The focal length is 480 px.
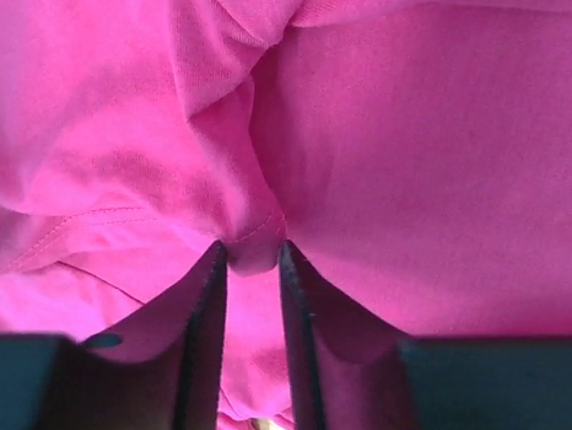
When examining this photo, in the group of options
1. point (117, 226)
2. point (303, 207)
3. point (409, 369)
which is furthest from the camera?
point (117, 226)

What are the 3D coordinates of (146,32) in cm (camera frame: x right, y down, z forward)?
(-3.8, -5.0, 12.5)

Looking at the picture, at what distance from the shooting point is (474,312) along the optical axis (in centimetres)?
14.3

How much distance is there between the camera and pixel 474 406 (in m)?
0.033

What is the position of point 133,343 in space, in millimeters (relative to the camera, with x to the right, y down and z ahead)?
(-23, 19, 72)

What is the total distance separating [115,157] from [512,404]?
0.132 meters

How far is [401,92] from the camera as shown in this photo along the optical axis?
11.7 cm

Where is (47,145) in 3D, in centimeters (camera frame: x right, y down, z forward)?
(-7.8, -2.3, 14.9)

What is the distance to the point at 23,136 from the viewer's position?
15.6 cm

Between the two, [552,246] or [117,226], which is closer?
[552,246]

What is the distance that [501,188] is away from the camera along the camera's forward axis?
0.398 ft

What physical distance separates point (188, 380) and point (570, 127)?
98 millimetres

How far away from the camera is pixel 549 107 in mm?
107

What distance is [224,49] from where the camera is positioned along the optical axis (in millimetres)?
107

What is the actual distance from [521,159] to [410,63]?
0.035 m

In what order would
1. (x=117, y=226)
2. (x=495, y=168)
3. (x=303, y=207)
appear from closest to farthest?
(x=495, y=168) → (x=303, y=207) → (x=117, y=226)

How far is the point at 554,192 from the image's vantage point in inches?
4.60

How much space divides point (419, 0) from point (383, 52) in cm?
2.2

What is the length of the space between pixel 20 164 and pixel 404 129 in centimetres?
12.8

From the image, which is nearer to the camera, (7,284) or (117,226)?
(117,226)

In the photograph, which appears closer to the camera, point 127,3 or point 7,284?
point 127,3

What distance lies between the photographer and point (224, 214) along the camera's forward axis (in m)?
0.137
